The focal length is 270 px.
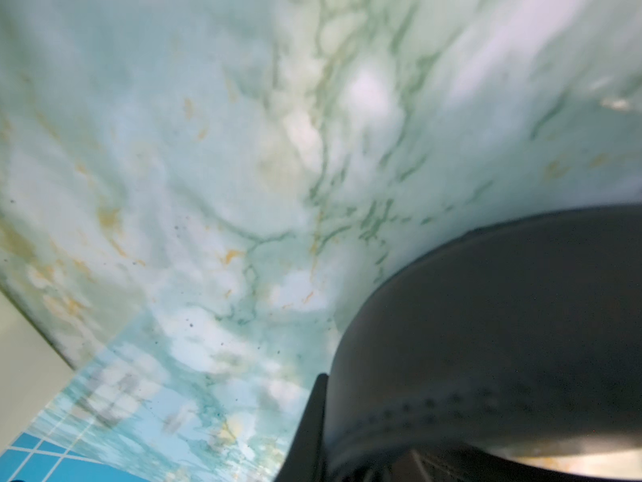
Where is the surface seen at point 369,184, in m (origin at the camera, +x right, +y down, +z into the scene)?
(0.012, -0.012, 0.061)

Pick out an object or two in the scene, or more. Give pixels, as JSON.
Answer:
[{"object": "loose belt", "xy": [530, 316]}]

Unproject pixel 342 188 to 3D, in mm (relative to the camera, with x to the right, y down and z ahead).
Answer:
(5, -12, 63)

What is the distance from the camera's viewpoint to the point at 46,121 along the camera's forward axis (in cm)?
7.9

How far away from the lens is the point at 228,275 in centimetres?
9.5

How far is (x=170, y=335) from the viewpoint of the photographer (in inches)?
5.30

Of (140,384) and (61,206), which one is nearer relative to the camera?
(61,206)

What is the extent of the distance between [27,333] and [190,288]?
5.46 inches

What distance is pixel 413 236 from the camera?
0.065 metres

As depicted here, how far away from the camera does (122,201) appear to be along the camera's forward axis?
0.089m

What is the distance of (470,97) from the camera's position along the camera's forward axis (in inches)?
1.79

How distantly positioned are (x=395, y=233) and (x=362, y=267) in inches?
0.57

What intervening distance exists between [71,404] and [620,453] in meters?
0.391

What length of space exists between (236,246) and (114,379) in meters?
0.177

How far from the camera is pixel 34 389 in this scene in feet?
0.603

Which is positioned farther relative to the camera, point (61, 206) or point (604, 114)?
point (61, 206)

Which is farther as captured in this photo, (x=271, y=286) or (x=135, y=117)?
(x=271, y=286)

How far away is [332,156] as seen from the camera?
60 mm
